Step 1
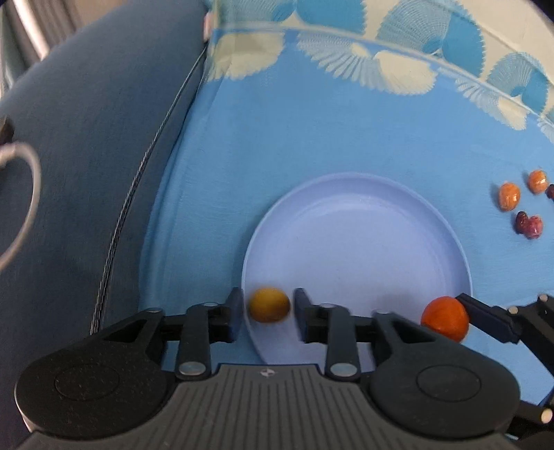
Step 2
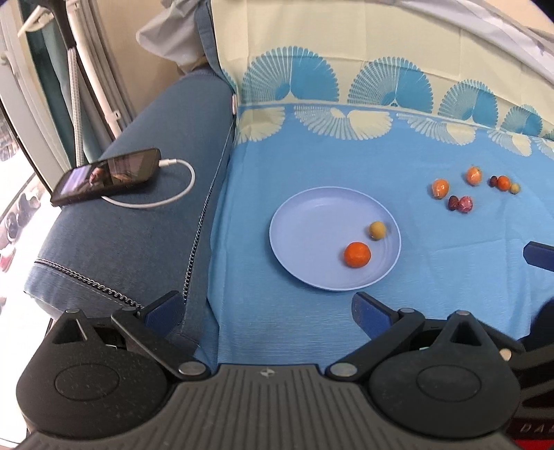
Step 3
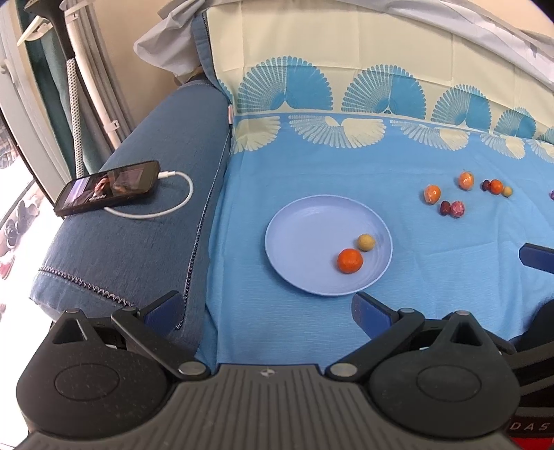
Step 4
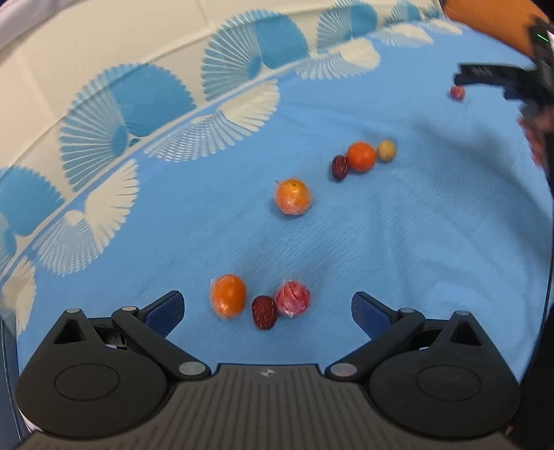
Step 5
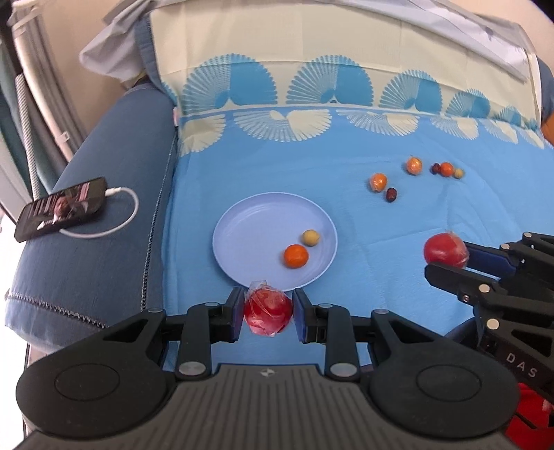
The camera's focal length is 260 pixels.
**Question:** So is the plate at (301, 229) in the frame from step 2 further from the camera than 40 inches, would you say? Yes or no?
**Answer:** no

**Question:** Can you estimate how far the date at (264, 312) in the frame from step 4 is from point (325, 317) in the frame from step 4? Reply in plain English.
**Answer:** ~2.2 inches

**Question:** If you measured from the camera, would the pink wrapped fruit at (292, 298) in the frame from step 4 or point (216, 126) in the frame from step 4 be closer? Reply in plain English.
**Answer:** The pink wrapped fruit at (292, 298) in the frame from step 4 is nearer.

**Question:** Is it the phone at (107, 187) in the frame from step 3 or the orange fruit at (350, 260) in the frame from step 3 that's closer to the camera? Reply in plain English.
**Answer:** the phone

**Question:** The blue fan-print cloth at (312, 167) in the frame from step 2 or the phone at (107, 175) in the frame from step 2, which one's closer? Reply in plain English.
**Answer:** The phone, it seems.

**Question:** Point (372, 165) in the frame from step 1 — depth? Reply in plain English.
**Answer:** Close to 10.5 inches.

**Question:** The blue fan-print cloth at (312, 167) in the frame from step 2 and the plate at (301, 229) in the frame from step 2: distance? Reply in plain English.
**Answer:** Just about 7.1 inches.

